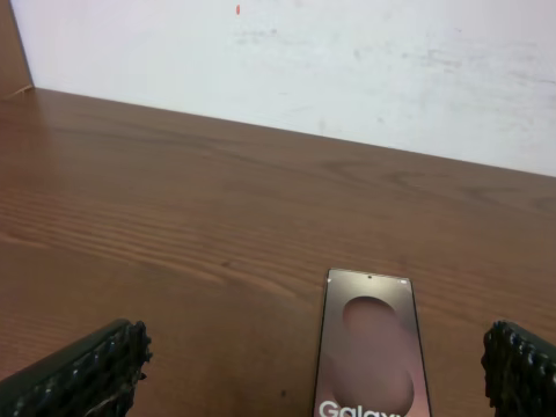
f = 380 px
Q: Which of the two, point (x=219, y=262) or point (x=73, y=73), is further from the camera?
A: point (x=73, y=73)
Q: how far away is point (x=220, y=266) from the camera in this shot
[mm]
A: 340
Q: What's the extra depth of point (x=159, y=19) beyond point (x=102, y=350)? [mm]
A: 473
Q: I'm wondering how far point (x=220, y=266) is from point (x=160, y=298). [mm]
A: 57
